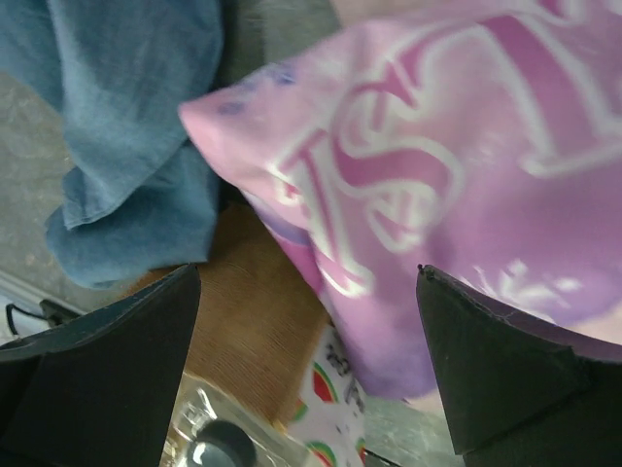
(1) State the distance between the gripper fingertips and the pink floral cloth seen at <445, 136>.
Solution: 7.7 centimeters
